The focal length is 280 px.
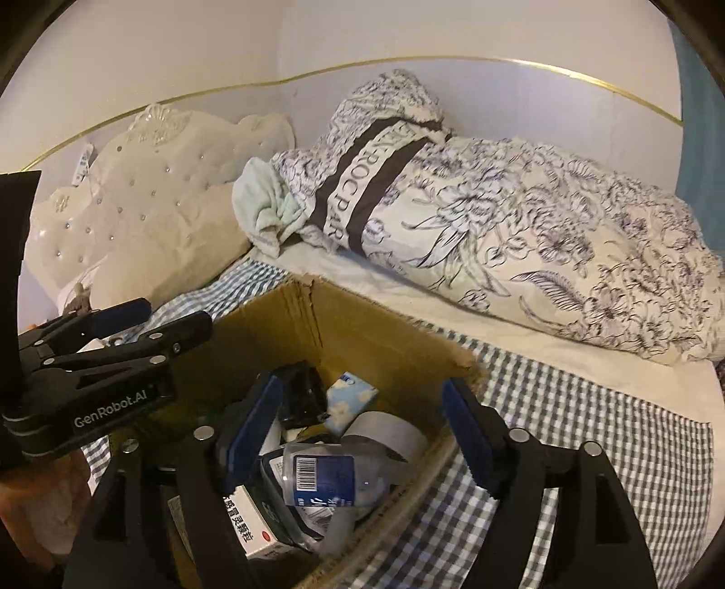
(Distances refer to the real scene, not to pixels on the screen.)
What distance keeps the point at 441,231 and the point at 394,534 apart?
418 mm

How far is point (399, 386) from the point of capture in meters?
0.290

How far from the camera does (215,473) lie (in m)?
0.065

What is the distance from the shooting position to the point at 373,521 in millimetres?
115

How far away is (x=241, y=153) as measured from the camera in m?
1.220

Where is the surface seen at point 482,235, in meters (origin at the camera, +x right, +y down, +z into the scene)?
(0.193, -0.110, 0.409)

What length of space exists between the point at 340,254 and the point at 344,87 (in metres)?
1.073

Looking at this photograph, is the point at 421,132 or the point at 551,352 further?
the point at 421,132

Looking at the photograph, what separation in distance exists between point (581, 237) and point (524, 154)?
23.6cm

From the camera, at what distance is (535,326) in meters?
0.397

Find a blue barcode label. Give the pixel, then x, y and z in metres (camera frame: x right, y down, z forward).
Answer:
(324, 471), at (-0.029, 0.132, 0.191)

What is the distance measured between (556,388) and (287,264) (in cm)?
59.9

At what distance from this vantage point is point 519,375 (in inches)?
13.68

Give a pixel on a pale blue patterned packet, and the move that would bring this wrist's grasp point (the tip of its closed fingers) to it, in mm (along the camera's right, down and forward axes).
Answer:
(351,401), offset (-13, 77, 185)

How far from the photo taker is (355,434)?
0.221 meters

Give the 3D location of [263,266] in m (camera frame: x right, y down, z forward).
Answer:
(-0.228, -0.087, 0.617)

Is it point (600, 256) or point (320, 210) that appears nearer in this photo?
point (600, 256)

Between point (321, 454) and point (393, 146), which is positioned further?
point (393, 146)

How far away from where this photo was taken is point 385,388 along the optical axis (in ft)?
1.024
